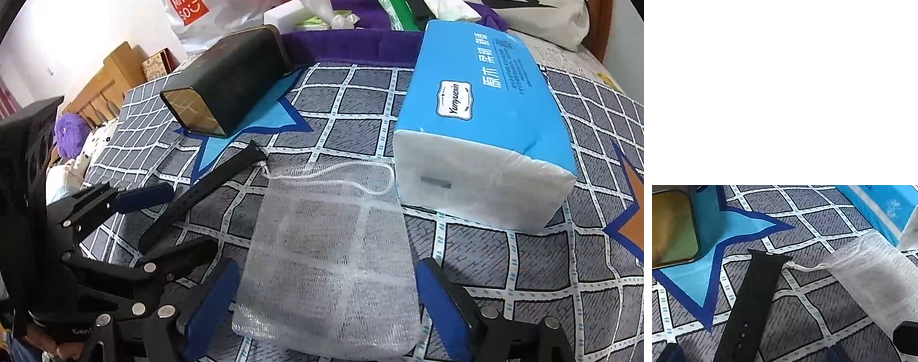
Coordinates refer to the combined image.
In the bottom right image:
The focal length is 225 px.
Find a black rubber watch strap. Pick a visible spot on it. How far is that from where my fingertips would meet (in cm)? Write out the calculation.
Where the fingertips would meet: at (754, 346), depth ≈ 13.1 cm
Black rubber watch strap: at (739, 344), depth ≈ 12.0 cm
Forward = object depth − fingertip depth = 12.0 − 13.1 = -1.1 cm
Right of the fingertips ≈ -0.8 cm
Down from the fingertips ≈ -0.4 cm
Total distance = √(forward² + right² + down²) = √((-1.1)² + (-0.8)² + (-0.4)²) = 1.4 cm
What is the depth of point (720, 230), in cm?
17.6
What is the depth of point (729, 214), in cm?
18.9
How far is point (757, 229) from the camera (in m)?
0.18
